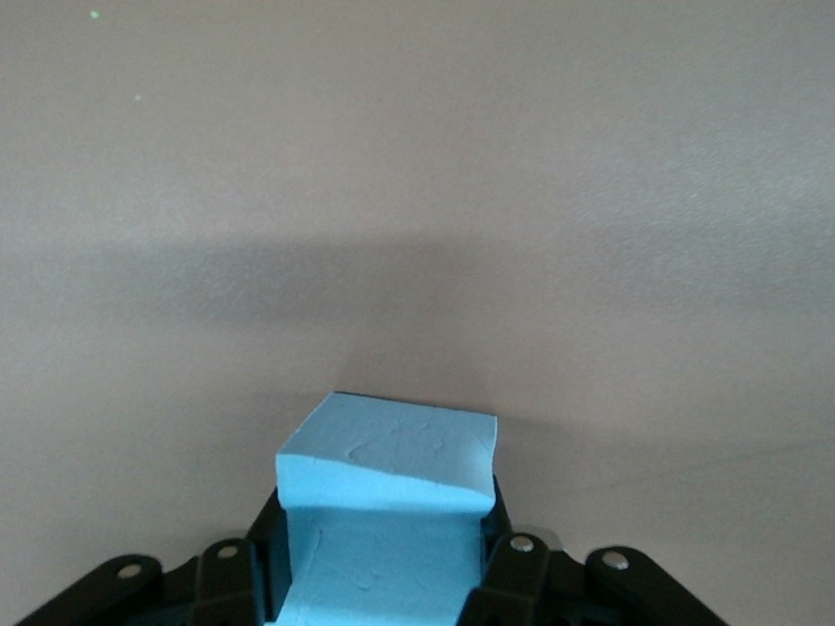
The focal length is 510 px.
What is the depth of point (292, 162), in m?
0.175
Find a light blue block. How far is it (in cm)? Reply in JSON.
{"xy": [386, 494], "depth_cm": 12.9}
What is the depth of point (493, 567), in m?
0.106
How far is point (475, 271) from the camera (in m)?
0.171
